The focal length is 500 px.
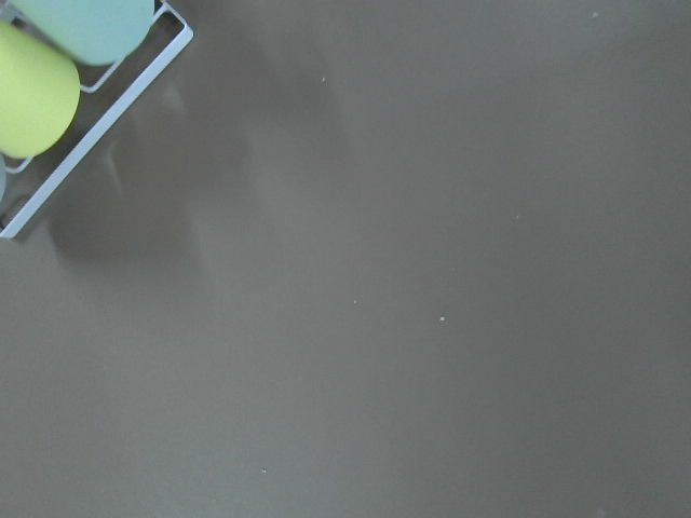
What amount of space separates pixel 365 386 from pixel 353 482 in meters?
0.07

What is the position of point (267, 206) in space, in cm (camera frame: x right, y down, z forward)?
(-6.2, -4.4, 39.5)

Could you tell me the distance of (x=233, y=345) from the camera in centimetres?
39.4

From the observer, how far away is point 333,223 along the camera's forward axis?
0.39 meters

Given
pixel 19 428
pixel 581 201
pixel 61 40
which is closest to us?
pixel 61 40

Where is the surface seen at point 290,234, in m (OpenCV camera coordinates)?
(-0.043, -0.021, 0.393)

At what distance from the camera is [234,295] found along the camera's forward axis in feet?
1.30

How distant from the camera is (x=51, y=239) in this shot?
407mm

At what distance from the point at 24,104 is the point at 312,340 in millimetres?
244

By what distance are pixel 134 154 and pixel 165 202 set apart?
0.153 ft

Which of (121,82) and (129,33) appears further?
(121,82)

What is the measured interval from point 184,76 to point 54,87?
0.381ft

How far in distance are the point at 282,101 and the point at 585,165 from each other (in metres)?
0.24

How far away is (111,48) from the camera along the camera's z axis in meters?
0.31

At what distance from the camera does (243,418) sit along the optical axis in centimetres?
39.3

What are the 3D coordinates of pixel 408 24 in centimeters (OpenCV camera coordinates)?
(4.9, -18.5, 39.0)

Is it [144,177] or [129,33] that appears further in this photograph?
[144,177]

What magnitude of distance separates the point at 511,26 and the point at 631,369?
0.28 meters

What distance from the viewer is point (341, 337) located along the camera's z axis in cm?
38.9

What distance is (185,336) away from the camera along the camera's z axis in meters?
0.40

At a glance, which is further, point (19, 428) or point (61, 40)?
point (19, 428)

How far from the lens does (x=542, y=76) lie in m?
0.38

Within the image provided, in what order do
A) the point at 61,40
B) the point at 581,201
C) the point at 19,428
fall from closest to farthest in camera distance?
the point at 61,40 → the point at 581,201 → the point at 19,428
